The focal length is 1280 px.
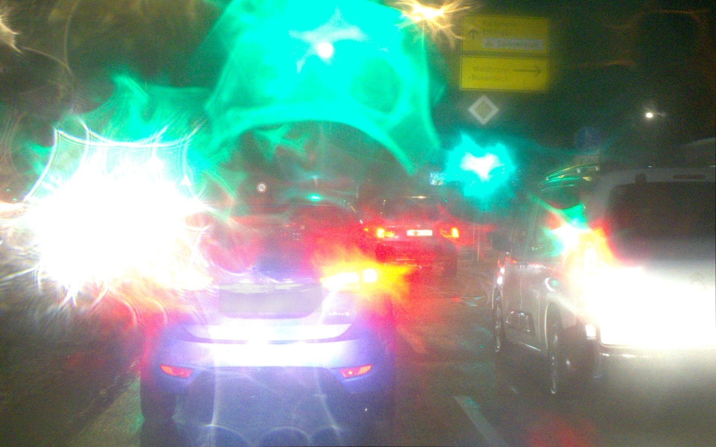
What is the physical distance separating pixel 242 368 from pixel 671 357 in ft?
9.95

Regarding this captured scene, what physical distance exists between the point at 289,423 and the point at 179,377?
73 cm

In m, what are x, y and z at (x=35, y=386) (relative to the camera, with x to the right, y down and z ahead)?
(-2.33, 1.22, 9.33)

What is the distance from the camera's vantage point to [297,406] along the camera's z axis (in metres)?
7.85

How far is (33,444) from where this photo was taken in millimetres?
7744

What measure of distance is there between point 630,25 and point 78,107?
23248mm

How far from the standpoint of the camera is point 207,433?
26.0ft

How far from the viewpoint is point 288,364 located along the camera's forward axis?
7879 millimetres

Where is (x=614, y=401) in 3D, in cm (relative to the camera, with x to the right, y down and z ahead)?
(179, 125, 881)

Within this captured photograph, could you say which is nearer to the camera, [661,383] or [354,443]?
[354,443]

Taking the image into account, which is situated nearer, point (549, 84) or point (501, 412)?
point (501, 412)

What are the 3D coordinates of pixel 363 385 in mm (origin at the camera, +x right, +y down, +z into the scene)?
(50, 1031, 7952)

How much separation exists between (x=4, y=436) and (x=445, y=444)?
273 cm

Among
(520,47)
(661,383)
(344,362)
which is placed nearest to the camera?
(344,362)

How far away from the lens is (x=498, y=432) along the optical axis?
28.5 ft

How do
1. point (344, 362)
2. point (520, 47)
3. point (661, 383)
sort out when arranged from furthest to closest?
point (520, 47) > point (661, 383) > point (344, 362)

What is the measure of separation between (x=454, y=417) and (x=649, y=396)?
1.35m

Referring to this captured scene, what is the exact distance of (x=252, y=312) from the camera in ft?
26.0

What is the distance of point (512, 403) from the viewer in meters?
9.12

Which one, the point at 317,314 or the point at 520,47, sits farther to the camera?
the point at 520,47

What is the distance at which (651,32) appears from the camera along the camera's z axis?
32149 millimetres

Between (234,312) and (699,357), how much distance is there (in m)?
3.27

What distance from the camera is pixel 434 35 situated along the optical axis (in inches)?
1283
